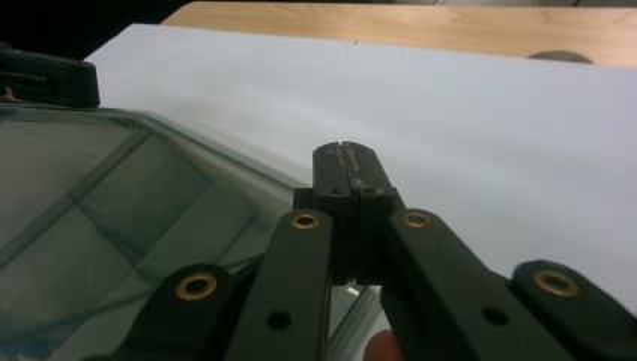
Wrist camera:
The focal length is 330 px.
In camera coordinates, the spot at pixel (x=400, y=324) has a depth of 74 mm.
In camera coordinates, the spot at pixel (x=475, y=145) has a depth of 195 mm.
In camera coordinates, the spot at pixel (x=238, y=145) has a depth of 254 mm.
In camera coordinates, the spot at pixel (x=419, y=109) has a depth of 225 mm.
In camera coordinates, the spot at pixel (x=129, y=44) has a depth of 453 mm.
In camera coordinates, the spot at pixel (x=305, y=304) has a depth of 53 mm.
